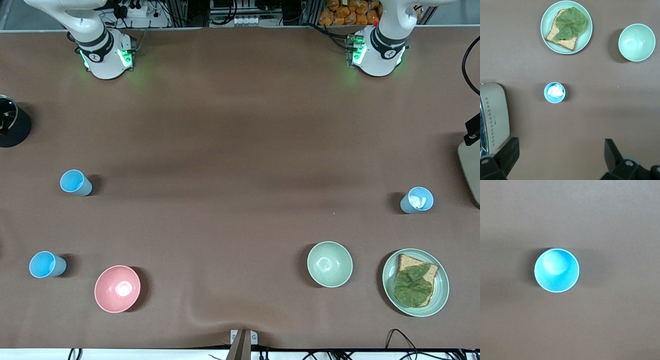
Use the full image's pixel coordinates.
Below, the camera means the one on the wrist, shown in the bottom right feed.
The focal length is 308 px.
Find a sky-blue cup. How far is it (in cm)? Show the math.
Location: (556, 269)
Endpoints: (534, 270), (579, 270)
Size in pixels = 579 - 534 = 45 px
Real size ~ 8.4 cm
Depth = focal length * real size / size in pixels = 308 * 8.4 / 45 = 57.5 cm
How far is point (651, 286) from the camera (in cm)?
61.0
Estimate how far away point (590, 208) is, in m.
0.585
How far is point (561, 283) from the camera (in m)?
0.576
